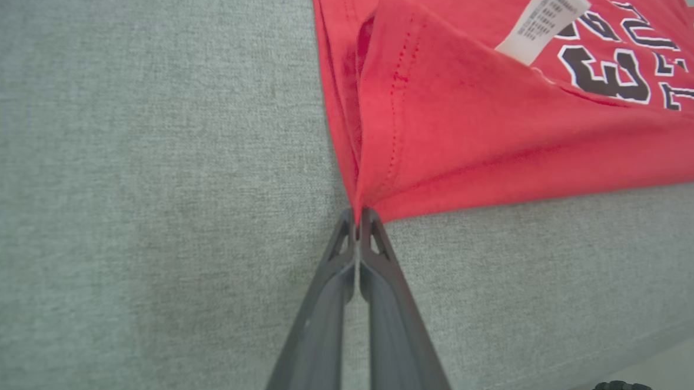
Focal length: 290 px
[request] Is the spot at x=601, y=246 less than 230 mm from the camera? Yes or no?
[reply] yes
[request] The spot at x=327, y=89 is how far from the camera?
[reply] about 119 mm
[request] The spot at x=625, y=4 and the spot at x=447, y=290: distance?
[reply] about 281 mm
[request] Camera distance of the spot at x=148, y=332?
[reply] about 87 mm
